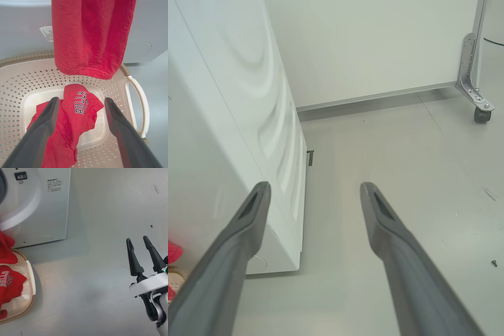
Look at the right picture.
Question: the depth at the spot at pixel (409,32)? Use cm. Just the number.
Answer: 71.0

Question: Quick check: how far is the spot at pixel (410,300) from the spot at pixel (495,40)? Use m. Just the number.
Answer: 1.595

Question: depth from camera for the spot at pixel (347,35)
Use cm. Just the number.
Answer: 70.1

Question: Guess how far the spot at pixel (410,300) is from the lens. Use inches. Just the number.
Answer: 2.4

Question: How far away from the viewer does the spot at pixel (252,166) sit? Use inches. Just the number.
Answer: 11.8

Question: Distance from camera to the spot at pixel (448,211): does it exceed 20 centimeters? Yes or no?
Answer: Yes.

